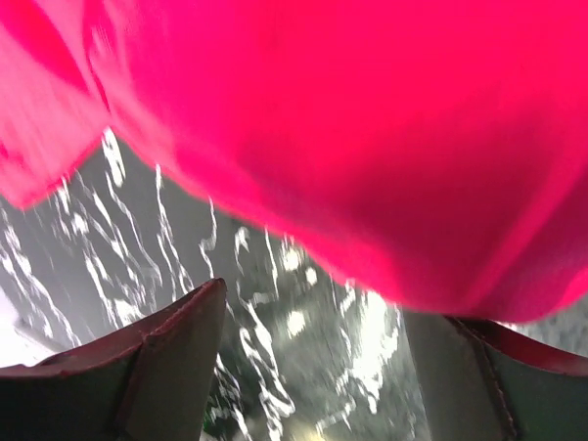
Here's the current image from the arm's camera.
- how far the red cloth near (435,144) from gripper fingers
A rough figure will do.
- roughly 7 centimetres
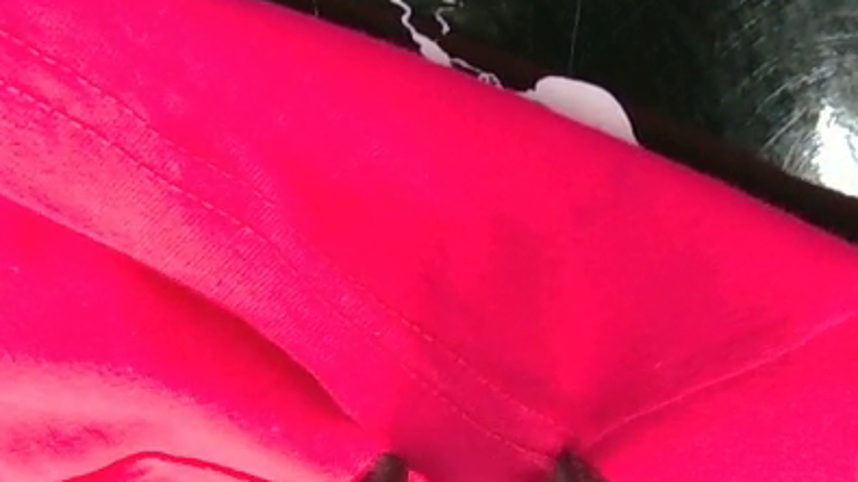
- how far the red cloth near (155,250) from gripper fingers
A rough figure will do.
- roughly 6 centimetres
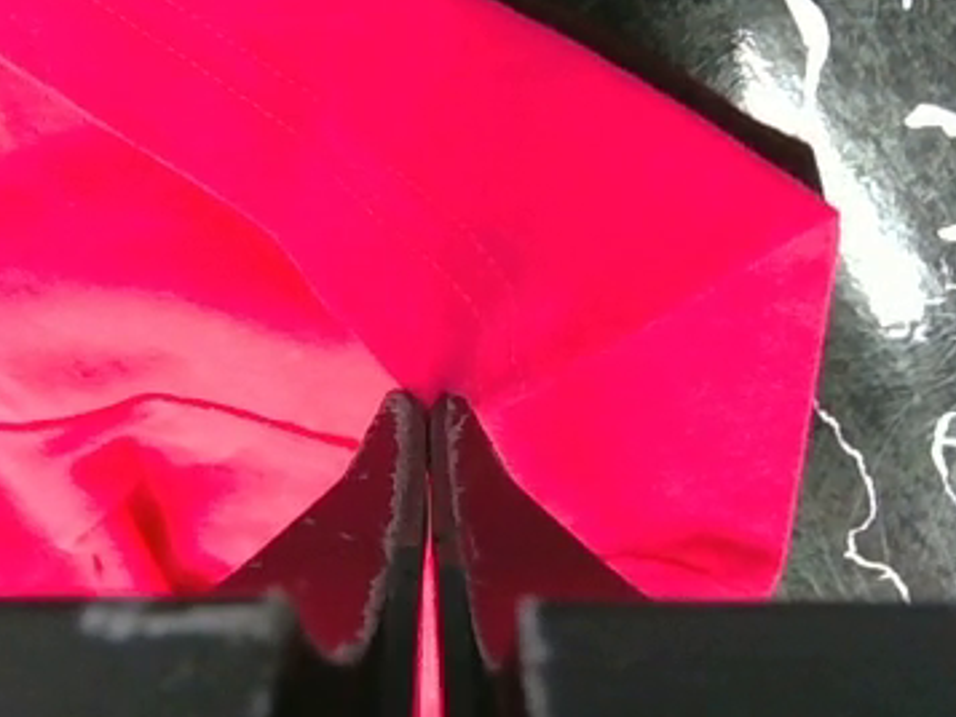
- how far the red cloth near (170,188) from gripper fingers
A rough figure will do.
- roughly 7 centimetres
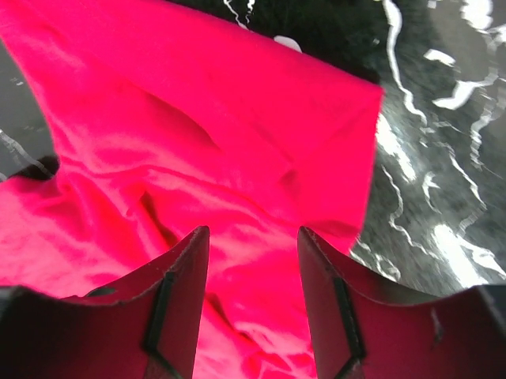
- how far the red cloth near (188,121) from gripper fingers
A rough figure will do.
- roughly 7 centimetres
